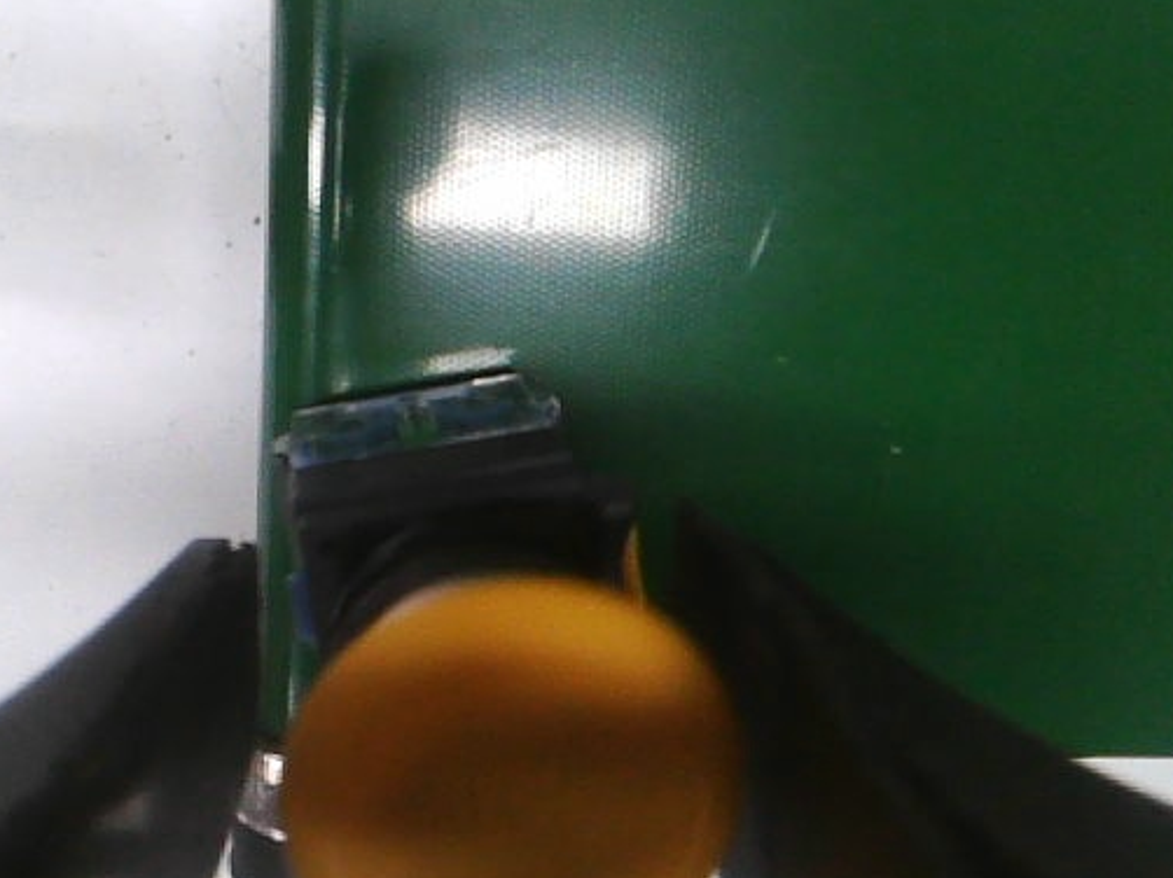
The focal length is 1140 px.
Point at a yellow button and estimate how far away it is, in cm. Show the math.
Pixel: (519, 748)
Edges: (288, 744), (739, 789)
Size in the image = sqrt((739 - 288)^2 + (789 - 744)^2) = 453 px
Real size: about 3.9 cm
Depth = focal length * real size / size in the image = 1140 * 3.9 / 453 = 9.8 cm
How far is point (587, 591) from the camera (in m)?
0.097
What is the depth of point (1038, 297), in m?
0.170
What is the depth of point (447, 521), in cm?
12.0
